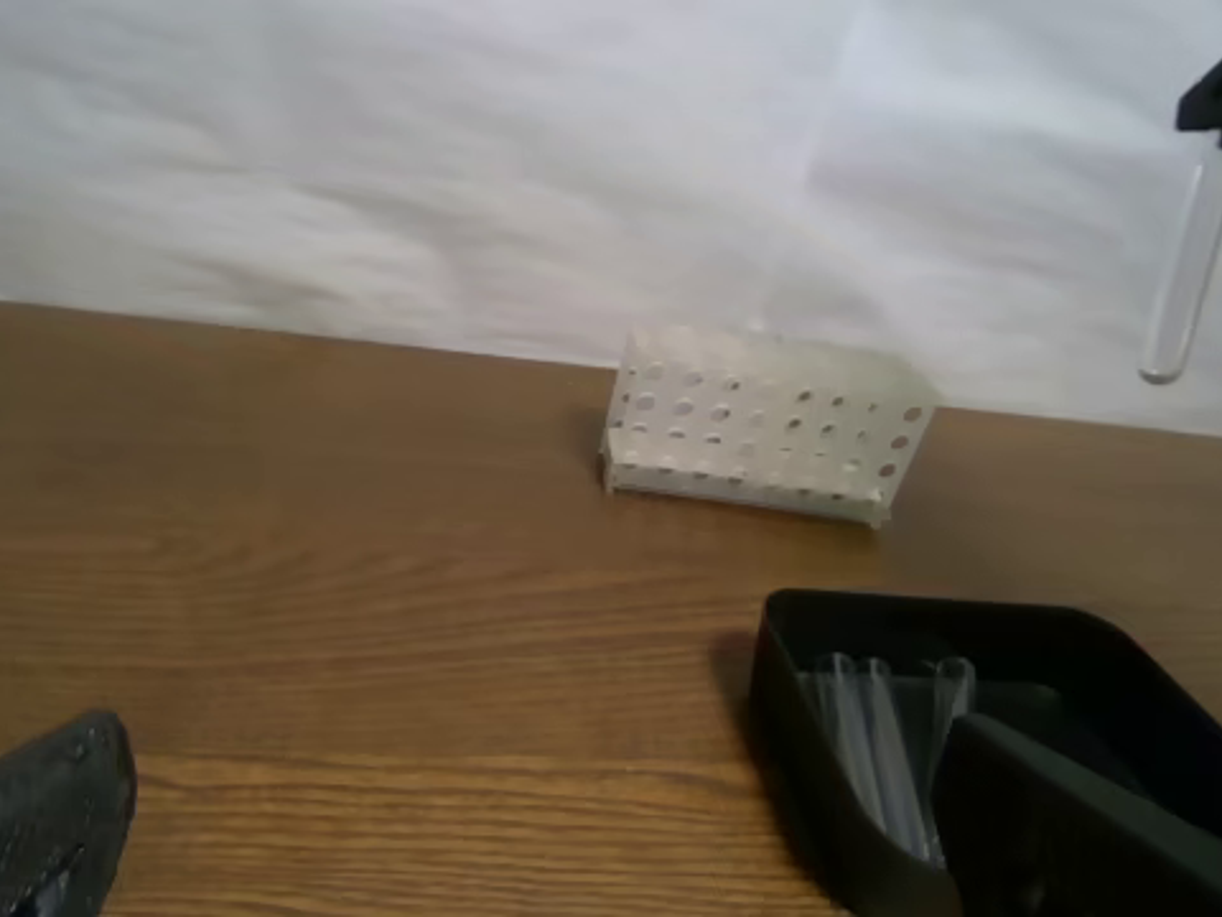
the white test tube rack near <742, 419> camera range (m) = 0.489
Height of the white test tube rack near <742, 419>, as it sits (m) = 0.091
